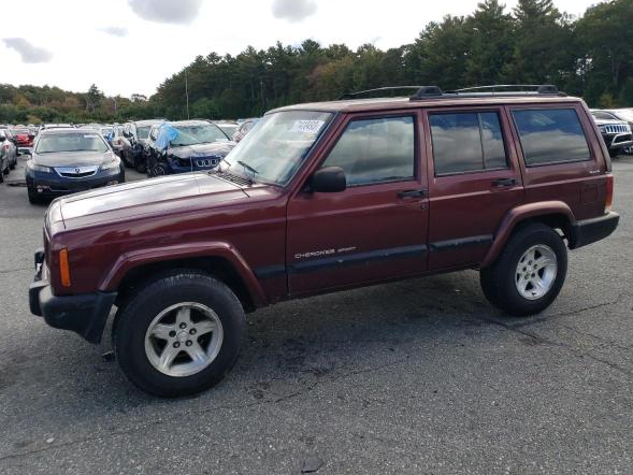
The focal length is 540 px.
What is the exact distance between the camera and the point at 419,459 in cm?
281

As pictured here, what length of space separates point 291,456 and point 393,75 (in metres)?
71.5

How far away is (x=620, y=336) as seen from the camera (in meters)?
4.25

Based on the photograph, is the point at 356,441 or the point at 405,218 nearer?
the point at 356,441

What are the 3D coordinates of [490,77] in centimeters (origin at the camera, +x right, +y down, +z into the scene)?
(1672, -1533, 5236)

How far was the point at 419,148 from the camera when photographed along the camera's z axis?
4.10m

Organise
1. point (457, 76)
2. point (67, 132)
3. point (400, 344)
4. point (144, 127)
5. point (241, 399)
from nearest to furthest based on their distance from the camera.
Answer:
point (241, 399) → point (400, 344) → point (67, 132) → point (144, 127) → point (457, 76)

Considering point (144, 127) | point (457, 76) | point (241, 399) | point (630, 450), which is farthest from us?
point (457, 76)

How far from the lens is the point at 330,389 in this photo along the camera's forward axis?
11.6ft

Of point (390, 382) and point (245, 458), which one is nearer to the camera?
point (245, 458)

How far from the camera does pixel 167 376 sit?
3.41 m

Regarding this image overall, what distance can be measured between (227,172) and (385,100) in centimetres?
139

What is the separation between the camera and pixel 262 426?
3156mm

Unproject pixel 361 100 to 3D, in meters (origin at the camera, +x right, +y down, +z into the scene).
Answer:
(0.37, -1.12, 4.48)

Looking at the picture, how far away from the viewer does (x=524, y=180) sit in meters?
4.48

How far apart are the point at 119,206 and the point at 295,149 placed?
1.27 meters

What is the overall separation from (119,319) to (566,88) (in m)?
51.4

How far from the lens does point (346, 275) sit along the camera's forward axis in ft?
12.9

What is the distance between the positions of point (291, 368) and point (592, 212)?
309cm

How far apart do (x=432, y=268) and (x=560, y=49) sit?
50516mm

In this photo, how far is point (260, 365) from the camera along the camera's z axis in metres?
3.92

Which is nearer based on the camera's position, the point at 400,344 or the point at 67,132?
the point at 400,344

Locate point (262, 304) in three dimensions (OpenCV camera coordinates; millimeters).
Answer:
(-371, 465, 3754)
